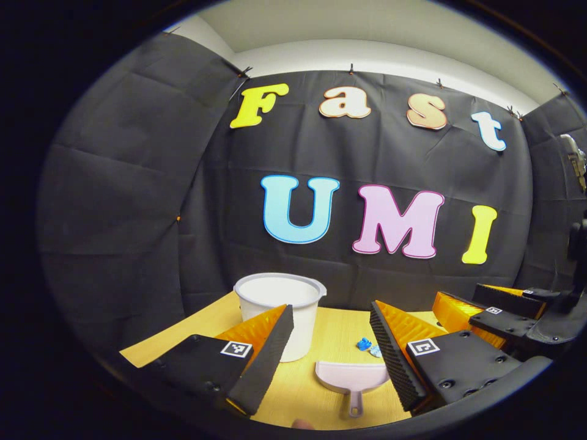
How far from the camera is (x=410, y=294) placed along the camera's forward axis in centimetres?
66.6

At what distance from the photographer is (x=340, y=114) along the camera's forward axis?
726mm

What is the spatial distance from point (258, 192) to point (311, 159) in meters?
0.271

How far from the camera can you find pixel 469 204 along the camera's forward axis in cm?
58.3

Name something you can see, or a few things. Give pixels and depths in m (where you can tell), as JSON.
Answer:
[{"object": "trash", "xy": [367, 344], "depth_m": 0.440}, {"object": "dustpan", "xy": [352, 376]}, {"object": "white bin", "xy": [302, 329], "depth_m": 0.394}]

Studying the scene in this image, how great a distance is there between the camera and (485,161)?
0.532 metres

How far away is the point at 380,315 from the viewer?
0.346 ft

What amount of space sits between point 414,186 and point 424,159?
150 mm

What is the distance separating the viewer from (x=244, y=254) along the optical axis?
2.785 feet

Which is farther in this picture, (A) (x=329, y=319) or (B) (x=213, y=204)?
(B) (x=213, y=204)

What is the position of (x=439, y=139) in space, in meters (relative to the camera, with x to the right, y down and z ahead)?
(0.617, -0.417, 0.607)

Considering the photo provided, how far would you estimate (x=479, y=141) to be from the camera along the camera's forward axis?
0.528 meters

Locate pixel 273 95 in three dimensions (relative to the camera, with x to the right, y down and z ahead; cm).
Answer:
(-13.4, -71.2, 80.0)

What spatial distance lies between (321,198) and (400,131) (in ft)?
1.576

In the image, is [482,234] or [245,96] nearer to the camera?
[482,234]

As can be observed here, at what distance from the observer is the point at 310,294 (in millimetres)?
481

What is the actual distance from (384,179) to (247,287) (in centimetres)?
64.1
